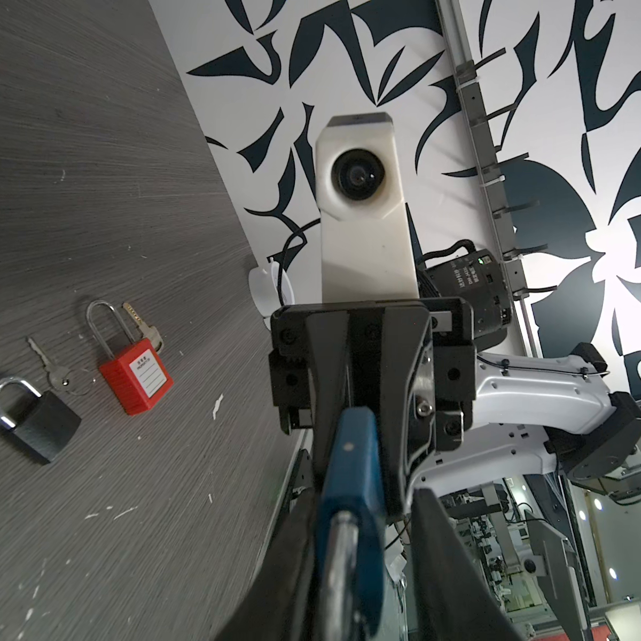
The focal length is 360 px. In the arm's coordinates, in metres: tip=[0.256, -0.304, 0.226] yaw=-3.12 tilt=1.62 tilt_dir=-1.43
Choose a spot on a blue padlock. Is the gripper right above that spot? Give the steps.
Blue padlock: at (351, 461)
Where the gripper would land: left of the image
Error right in the image ≈ -0.016 m, ignoring height (the point only appears right of the landing spot because of the viewpoint)
Error up in the image ≈ -0.002 m
Image right, in the arm's axes = (cos(yaw), sin(yaw)) = (cos(-3.12), sin(-3.12)) = (-1.000, -0.022)
Image up, in the arm's axes = (-sin(yaw), cos(yaw)) = (0.022, -1.000)
Move = error right × image right + error up × image up = -0.016 × (-1.000, -0.022) + (-0.002) × (0.022, -1.000) = (0.016, 0.002) m
New position = tip + move = (0.256, -0.304) + (0.016, 0.002) = (0.272, -0.302) m
Length of the move = √(0.016² + 0.002²) = 0.016 m
Lined up (within 0.02 m)? 0.016 < 0.02, so yes
